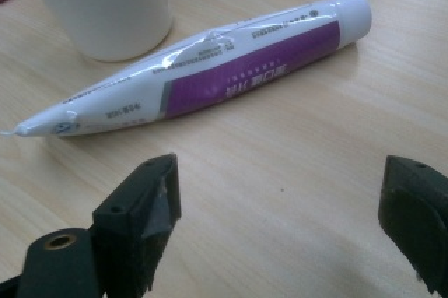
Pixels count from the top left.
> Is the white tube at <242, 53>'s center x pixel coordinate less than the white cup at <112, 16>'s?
no
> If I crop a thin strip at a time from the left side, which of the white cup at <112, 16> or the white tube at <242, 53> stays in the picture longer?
the white tube
